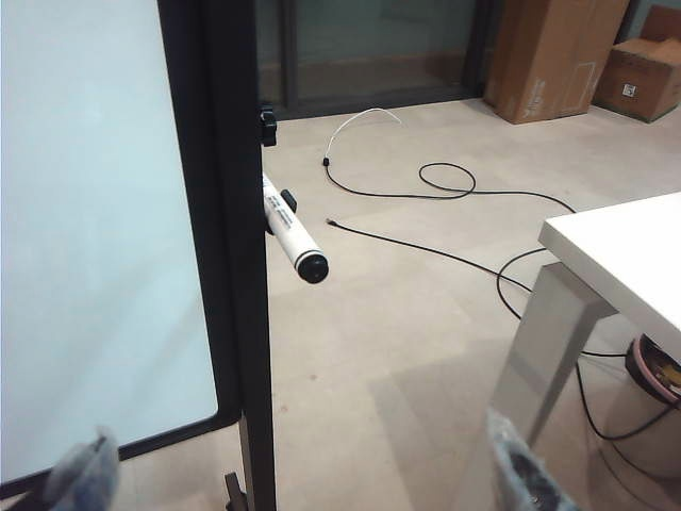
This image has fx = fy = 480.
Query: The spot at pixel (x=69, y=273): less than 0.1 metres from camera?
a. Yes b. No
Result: b.
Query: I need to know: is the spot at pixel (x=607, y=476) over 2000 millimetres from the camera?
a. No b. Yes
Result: a.
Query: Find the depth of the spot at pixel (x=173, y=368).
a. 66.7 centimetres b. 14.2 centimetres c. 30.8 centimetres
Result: c.
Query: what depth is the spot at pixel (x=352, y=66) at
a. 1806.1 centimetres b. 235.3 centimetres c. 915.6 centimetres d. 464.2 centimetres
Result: b.
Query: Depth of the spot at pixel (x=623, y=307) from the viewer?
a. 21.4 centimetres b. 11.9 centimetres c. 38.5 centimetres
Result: c.
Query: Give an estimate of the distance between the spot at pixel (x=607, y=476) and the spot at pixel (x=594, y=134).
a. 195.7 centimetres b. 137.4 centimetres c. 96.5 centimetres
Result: a.
